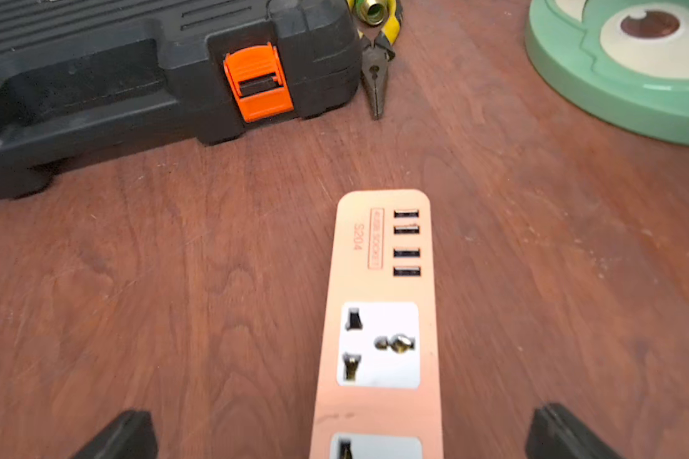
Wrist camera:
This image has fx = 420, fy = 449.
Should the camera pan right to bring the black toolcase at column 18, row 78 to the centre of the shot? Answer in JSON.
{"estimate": "no"}
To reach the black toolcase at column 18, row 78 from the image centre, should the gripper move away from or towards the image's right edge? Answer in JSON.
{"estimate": "away from"}
